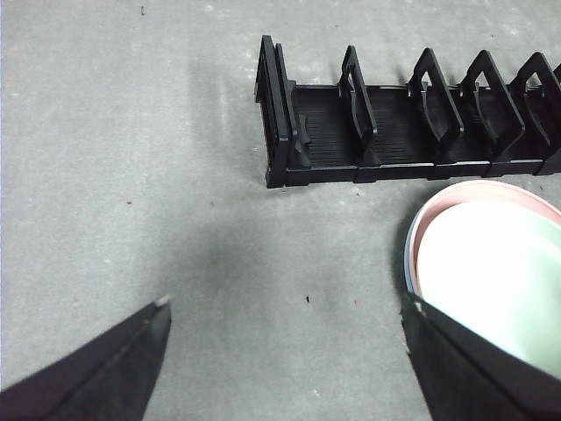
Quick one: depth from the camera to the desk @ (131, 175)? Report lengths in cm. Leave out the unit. 36.9
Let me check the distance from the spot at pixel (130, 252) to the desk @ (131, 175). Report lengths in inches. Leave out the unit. 3.0
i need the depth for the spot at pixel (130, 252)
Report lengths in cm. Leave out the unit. 33.8
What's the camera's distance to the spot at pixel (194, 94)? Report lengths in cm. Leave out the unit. 42.2
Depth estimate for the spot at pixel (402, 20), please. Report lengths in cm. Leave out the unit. 53.1
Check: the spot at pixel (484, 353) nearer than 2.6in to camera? no
